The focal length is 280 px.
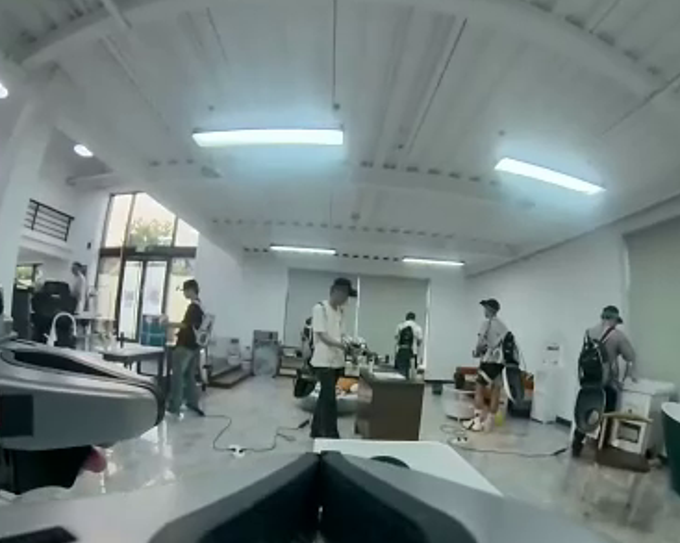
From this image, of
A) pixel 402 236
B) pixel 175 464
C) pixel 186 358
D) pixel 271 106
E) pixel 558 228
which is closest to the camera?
pixel 175 464

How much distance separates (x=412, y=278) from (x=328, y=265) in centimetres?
160.2

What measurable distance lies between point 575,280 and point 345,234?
3.617 metres

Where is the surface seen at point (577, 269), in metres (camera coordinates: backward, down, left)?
(-3.306, -0.135, -3.327)

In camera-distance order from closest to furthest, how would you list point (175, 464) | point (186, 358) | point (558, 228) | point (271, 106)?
point (175, 464) → point (271, 106) → point (186, 358) → point (558, 228)

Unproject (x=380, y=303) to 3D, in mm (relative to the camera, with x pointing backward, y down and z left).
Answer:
(-5161, 578, -763)

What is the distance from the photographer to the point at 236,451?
2.062m

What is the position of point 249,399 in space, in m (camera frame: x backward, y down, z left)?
(-3.748, 1.883, 1.361)

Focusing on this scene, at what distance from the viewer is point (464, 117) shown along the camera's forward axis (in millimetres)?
2111

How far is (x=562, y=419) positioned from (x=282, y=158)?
195.97 inches

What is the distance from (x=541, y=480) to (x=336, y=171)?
357.8 cm

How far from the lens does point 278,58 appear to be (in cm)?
168.7

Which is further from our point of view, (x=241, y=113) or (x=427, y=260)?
(x=427, y=260)

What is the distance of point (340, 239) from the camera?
4.807 m

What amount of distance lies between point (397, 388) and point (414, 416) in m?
0.295

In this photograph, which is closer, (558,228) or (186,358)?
(186,358)

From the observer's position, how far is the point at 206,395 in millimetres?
3681

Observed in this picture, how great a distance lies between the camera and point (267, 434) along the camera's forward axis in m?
2.543

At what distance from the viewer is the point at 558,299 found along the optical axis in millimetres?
3591

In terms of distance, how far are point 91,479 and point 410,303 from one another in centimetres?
506.8

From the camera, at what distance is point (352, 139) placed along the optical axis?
257.2 centimetres

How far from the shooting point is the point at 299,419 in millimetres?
3099

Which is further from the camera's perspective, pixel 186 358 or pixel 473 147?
pixel 186 358
